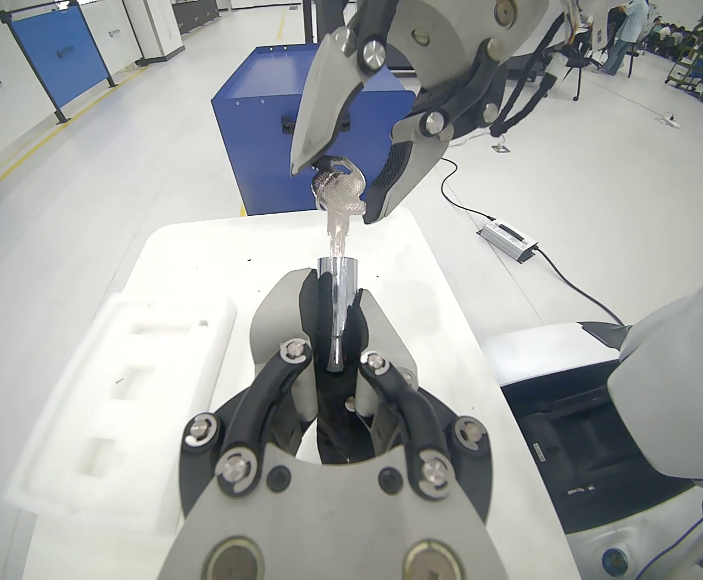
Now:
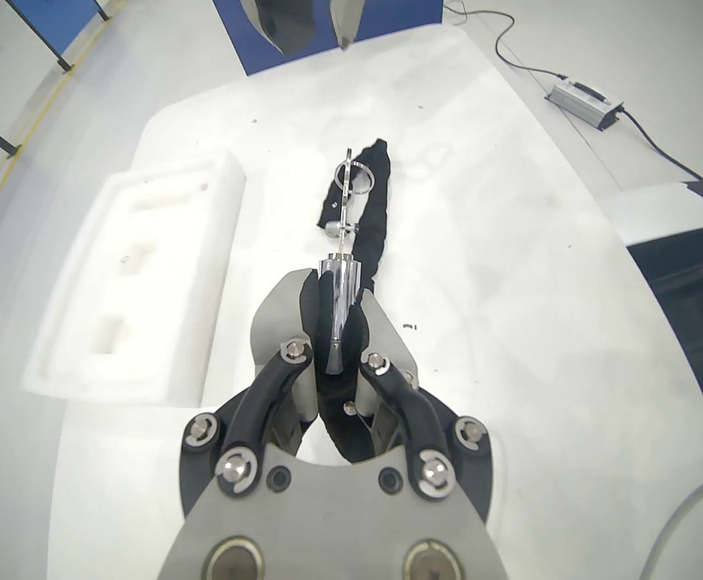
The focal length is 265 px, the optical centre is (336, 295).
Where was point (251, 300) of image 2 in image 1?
hidden
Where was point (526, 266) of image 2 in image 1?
hidden
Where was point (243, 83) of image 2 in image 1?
[242, 221]
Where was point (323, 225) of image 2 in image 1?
hidden
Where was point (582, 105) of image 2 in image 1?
[506, 242]
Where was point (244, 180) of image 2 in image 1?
[235, 315]
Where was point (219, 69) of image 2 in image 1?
[214, 162]
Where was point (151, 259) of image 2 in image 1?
[146, 385]
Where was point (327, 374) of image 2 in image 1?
moved
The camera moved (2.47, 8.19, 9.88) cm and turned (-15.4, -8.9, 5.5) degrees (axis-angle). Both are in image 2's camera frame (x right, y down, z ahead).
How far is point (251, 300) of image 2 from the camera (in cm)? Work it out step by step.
Match in image 1: hidden, so can't triangulate
Depth ≈ 28.2 cm
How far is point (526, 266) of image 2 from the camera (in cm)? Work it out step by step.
Match in image 1: hidden, so can't triangulate
Depth ≈ 23.6 cm
